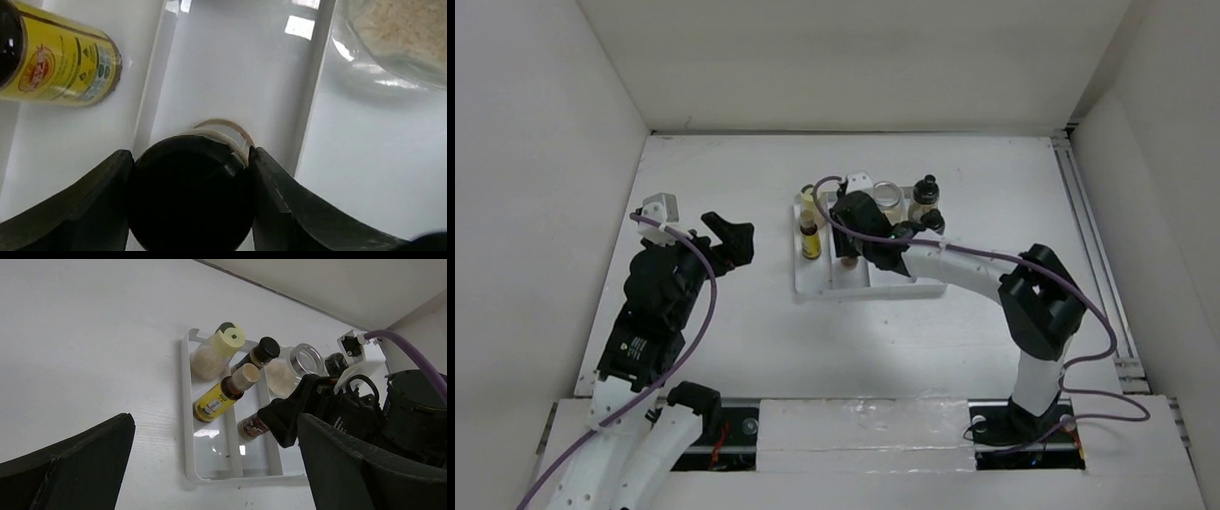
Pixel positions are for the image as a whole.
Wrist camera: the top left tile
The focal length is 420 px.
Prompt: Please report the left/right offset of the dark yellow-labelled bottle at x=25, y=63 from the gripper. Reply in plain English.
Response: Estimate: 55 millimetres left.

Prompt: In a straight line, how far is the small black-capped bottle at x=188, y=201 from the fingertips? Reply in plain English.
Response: That's about 26 millimetres.

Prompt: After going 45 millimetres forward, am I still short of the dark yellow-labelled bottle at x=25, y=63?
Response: Nope.

